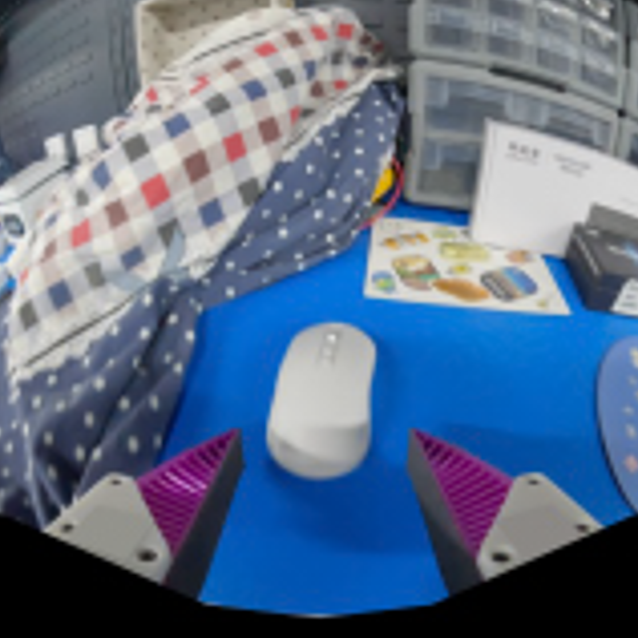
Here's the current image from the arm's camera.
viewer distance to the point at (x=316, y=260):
0.331 m
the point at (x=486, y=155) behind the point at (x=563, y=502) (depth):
0.226 m
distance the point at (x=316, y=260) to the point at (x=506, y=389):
0.203 m
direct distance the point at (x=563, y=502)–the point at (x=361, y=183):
0.301 m
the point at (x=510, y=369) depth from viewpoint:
0.246 m
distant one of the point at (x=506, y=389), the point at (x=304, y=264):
the point at (x=304, y=264)
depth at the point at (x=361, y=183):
0.312 m
